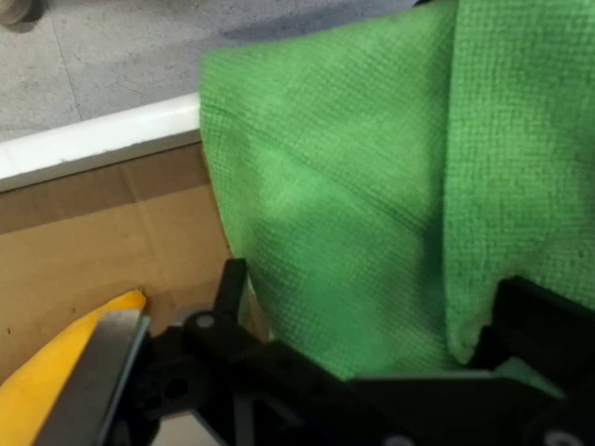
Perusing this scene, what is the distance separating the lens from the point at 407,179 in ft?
0.481

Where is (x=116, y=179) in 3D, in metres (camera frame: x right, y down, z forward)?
(-0.093, -0.022, 0.234)

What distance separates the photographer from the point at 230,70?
0.145 m

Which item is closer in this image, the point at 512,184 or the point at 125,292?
the point at 512,184

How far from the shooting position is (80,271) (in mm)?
246

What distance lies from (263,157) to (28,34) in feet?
2.321

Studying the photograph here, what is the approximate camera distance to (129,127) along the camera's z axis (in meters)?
0.159

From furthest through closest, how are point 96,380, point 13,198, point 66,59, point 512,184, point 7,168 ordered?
1. point 66,59
2. point 13,198
3. point 7,168
4. point 512,184
5. point 96,380

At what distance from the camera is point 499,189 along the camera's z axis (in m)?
0.136

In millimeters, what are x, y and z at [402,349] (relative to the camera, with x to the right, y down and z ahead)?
(36, 43, 156)

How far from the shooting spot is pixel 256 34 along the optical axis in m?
0.665

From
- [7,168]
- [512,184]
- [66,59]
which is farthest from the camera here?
[66,59]

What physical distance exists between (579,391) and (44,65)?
78.5 cm

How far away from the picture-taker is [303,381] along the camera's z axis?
3.38 inches

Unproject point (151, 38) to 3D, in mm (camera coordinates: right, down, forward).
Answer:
(-215, -272, 672)

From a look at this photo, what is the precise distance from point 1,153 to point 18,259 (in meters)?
0.105

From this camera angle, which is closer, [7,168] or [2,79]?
[7,168]

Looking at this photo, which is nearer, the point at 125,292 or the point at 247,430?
the point at 247,430

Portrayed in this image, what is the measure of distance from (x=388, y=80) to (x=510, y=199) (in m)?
0.052

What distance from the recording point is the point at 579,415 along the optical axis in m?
0.077

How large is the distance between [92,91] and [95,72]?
0.094ft

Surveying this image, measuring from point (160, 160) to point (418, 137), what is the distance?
0.140 metres

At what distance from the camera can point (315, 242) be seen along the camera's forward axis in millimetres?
147
